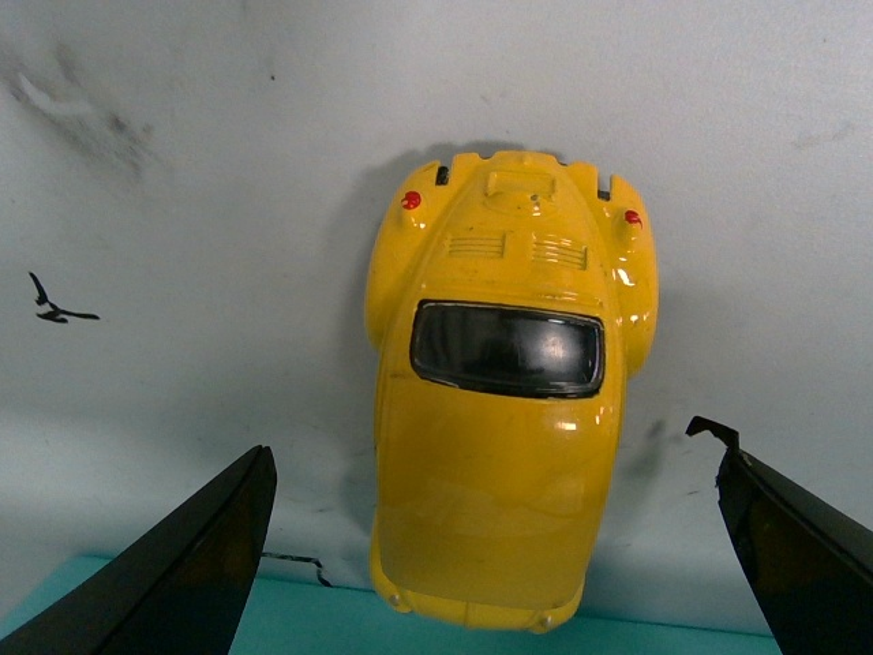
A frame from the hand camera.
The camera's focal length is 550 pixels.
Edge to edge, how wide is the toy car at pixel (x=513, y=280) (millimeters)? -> approx. 35 millimeters
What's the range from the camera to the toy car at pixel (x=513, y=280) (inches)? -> approx. 2.9 inches
